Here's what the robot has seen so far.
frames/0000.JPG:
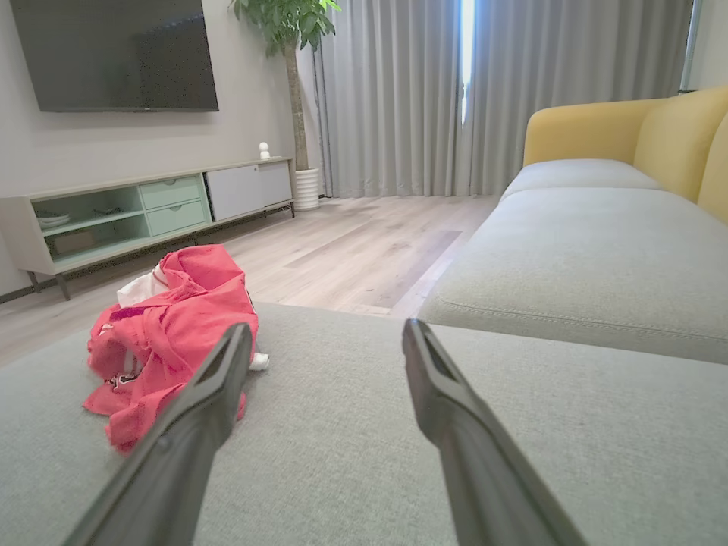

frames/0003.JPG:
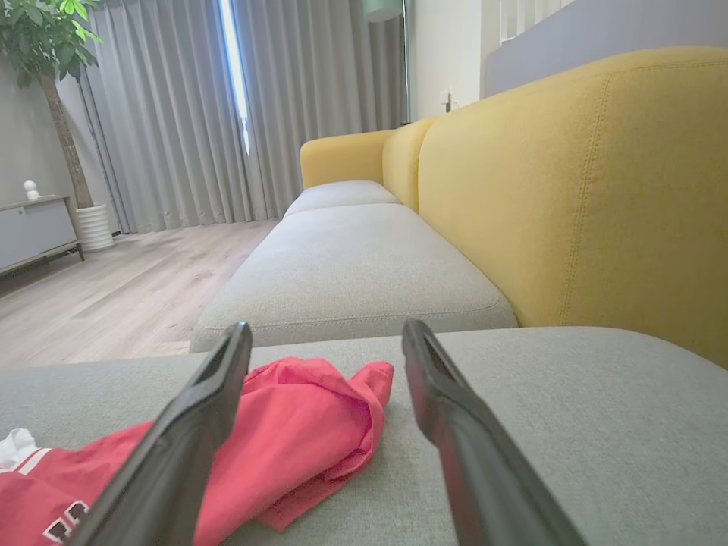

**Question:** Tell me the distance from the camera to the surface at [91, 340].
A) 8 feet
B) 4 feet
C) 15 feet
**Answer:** B

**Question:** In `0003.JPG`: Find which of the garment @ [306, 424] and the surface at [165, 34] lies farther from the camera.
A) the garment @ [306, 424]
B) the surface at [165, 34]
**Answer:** B

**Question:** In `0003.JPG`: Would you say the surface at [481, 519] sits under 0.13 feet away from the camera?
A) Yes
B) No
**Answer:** B

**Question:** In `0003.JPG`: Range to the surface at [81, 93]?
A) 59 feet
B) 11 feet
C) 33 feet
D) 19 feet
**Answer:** B

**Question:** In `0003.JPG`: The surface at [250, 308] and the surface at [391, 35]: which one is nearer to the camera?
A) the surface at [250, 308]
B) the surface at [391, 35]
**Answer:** A

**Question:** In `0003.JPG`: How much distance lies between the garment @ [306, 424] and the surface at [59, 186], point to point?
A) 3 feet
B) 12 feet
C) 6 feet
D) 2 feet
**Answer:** B

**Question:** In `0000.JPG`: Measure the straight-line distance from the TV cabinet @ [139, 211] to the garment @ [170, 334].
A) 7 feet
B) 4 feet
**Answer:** A

